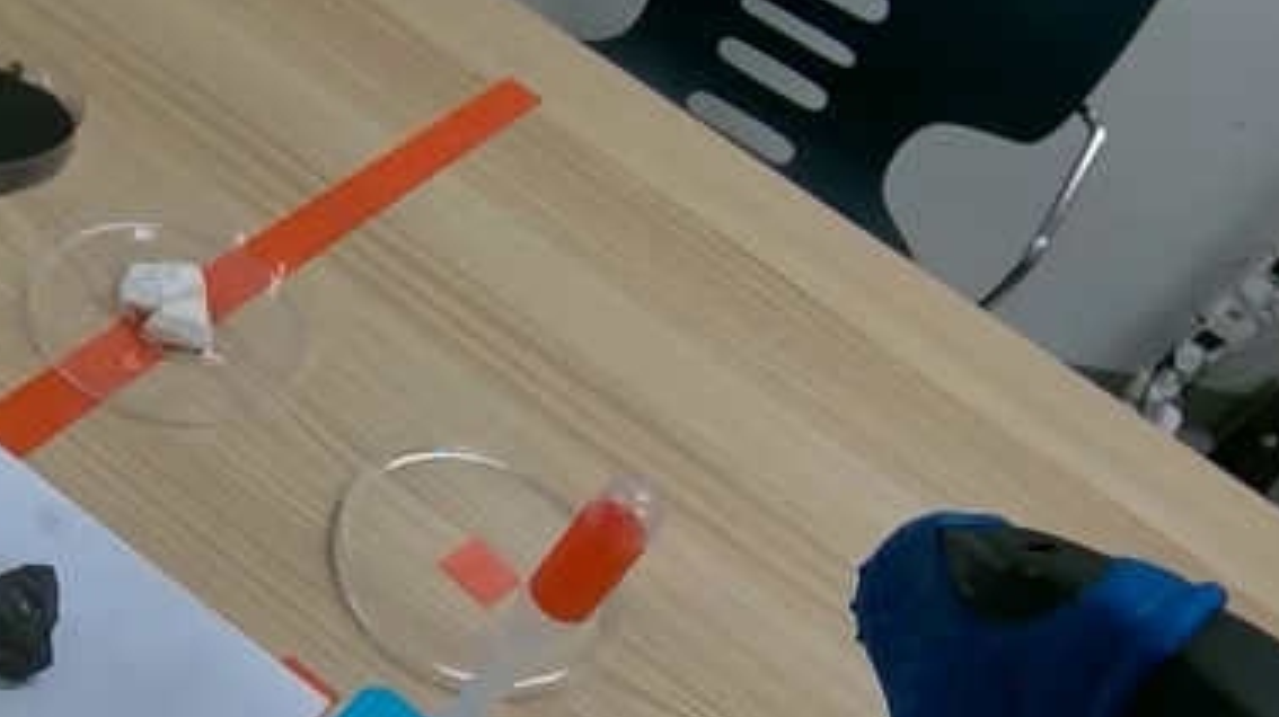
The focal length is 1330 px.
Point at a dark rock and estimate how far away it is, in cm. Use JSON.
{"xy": [8, 627], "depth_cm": 32.8}
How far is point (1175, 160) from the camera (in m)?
1.63
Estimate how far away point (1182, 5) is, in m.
1.48
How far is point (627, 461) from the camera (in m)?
0.47
